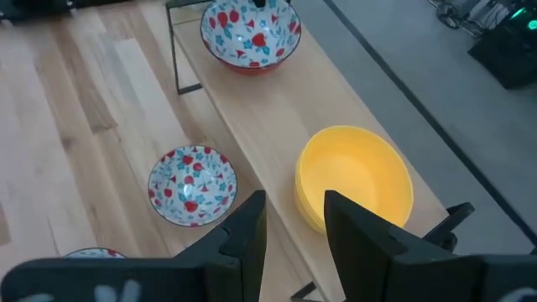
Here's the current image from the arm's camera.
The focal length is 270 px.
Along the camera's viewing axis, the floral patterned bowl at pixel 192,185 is 42.6 centimeters out.
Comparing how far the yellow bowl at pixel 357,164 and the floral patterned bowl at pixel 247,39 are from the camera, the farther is the floral patterned bowl.
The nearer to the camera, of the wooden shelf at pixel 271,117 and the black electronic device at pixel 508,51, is the wooden shelf.
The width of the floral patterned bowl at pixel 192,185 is 12.0 centimeters.
